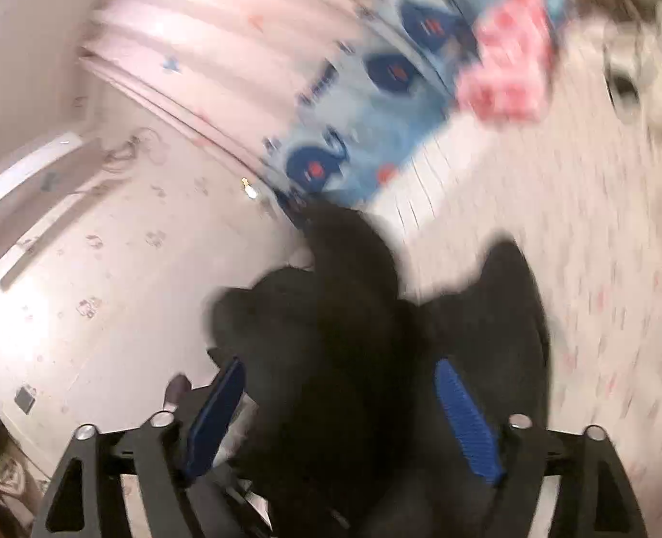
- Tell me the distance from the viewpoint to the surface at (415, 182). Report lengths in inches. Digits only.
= 32.1
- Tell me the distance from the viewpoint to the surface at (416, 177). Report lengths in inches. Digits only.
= 32.5
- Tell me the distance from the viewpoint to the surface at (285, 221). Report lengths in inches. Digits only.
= 59.2
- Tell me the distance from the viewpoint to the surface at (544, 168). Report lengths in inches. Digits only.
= 14.0
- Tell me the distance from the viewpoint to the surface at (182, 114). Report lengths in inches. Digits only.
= 43.6
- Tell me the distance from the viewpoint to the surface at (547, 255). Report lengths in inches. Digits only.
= 10.2
